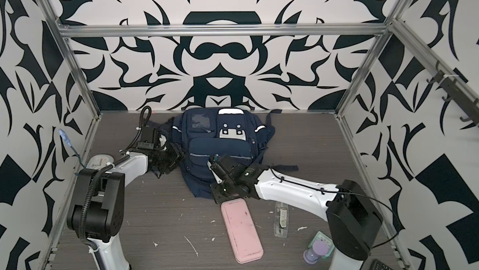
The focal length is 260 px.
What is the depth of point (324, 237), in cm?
84.9
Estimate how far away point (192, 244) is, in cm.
85.3
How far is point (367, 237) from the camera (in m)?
0.482
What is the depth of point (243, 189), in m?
0.635
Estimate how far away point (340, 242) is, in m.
0.502
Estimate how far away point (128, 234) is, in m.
0.885
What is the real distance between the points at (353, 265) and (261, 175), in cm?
26.7
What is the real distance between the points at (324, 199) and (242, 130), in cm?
63.1
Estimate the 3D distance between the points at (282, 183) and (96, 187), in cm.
40.9
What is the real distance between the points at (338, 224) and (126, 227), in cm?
68.6
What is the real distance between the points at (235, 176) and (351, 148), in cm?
75.0
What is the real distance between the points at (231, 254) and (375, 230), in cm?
45.9
